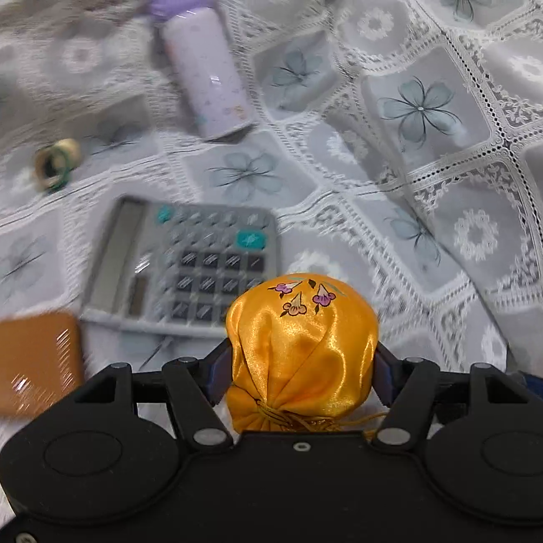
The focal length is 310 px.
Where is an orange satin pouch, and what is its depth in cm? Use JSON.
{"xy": [303, 332], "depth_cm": 11.6}
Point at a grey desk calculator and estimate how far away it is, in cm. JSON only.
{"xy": [169, 266], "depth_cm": 20.7}
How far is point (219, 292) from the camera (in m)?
0.206
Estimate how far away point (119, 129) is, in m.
0.288
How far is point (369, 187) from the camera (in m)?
0.292
